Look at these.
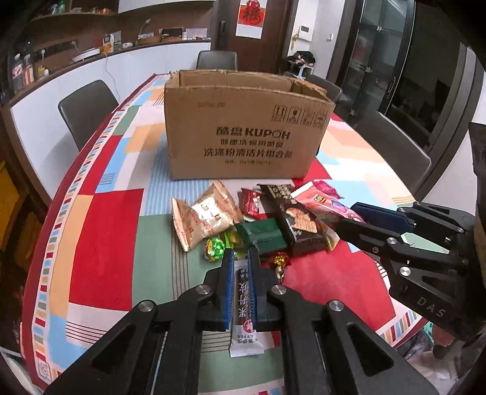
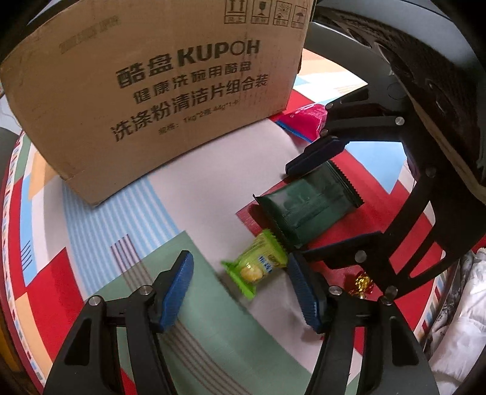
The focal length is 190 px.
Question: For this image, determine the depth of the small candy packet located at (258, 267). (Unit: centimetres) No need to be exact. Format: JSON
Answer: {"estimate_cm": 11}

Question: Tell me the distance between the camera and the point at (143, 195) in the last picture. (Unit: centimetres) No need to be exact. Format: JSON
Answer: {"estimate_cm": 14}

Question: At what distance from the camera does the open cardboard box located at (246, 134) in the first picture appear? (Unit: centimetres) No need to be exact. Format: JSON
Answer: {"estimate_cm": 24}

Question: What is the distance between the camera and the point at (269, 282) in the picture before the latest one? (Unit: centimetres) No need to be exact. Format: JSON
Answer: {"estimate_cm": 9}

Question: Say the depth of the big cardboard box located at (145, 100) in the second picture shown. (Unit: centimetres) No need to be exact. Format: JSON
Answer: {"estimate_cm": 9}

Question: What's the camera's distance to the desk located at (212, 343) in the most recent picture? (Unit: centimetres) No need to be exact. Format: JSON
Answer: {"estimate_cm": 10}

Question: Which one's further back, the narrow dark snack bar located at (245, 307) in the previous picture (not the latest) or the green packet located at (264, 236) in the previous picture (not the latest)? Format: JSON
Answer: {"estimate": "green packet"}

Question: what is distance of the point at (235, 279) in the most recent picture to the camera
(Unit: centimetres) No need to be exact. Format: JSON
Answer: {"estimate_cm": 11}

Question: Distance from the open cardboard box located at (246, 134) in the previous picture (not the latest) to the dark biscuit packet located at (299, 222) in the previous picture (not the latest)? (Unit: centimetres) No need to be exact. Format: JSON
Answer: {"estimate_cm": 14}

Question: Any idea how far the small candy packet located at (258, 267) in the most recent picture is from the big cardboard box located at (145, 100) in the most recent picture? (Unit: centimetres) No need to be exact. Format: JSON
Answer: {"estimate_cm": 13}

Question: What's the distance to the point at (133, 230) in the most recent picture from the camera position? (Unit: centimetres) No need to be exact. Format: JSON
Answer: {"estimate_cm": 13}

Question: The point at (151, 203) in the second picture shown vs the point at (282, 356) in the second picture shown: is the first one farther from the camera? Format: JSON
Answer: {"estimate": true}

